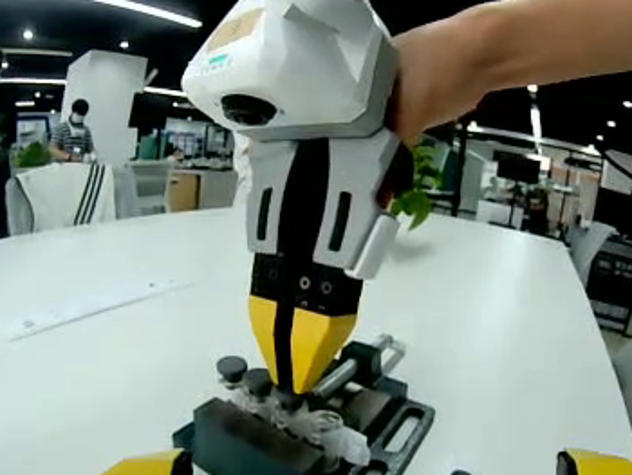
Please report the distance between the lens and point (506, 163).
approx. 393.9 cm
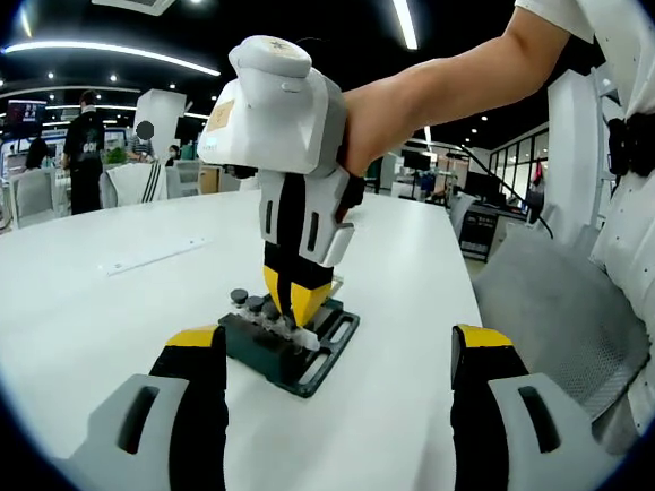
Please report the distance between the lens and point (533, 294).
approx. 24.5 cm
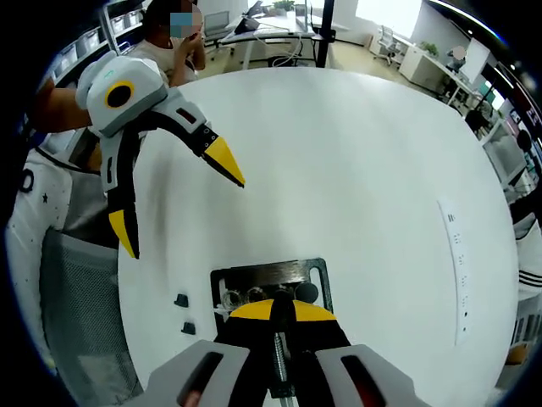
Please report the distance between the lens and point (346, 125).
approx. 29.5 cm
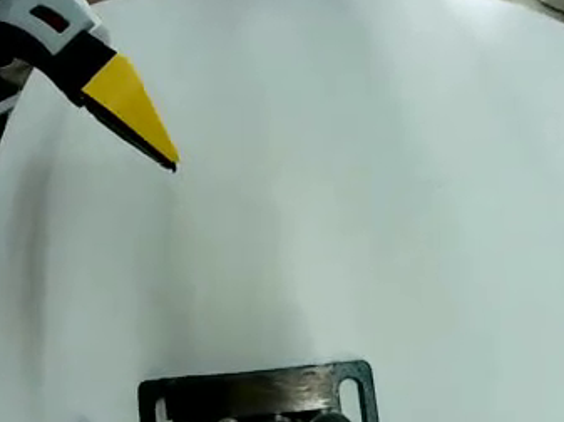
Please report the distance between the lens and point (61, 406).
approx. 17.1 cm
